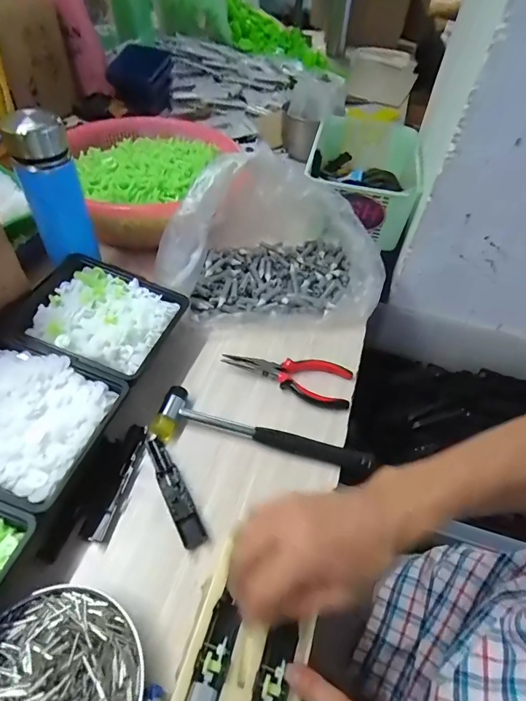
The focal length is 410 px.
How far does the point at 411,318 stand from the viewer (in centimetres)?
72.7

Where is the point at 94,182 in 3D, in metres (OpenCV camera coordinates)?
(-0.258, -0.257, 0.621)

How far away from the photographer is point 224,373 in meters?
0.507

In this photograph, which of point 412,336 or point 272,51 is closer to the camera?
point 412,336

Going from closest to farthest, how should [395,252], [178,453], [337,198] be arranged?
[178,453]
[337,198]
[395,252]

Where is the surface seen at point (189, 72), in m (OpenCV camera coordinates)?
(-0.218, -0.818, 1.195)

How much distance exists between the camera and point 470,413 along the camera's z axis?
26.63 inches

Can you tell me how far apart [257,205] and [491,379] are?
0.511 m

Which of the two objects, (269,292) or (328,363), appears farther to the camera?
(269,292)

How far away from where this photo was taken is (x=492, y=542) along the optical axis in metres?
0.471

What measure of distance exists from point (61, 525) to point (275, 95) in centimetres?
113.9

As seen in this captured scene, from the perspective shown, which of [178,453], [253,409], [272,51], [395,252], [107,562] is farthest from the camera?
[272,51]

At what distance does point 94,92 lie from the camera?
39.55 inches

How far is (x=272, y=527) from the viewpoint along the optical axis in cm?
29.1

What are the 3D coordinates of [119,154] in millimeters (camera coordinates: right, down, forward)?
(-238, -323, 671)

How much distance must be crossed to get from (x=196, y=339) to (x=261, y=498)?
9.16 inches

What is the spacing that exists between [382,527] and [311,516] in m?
0.050

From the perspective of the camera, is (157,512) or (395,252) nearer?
(157,512)

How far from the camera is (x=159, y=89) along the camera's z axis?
100.4 centimetres

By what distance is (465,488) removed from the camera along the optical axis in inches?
12.13

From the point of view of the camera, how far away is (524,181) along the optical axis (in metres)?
0.534

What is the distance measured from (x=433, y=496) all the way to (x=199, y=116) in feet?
3.564

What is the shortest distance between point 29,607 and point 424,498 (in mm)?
317
